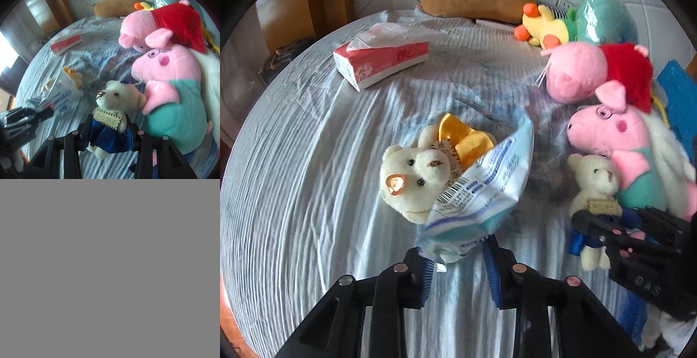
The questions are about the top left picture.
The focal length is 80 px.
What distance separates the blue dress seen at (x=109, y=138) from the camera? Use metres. I'd estimate 0.082 metres.
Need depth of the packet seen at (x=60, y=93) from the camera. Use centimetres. Somewhere near 12.5 centimetres.
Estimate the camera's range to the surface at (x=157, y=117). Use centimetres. Its depth is about 8.0 centimetres.
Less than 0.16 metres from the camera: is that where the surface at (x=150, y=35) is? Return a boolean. true
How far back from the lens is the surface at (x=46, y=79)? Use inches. That's 8.6 inches.
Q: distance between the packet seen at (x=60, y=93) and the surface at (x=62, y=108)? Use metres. Straight line: 0.037 metres.
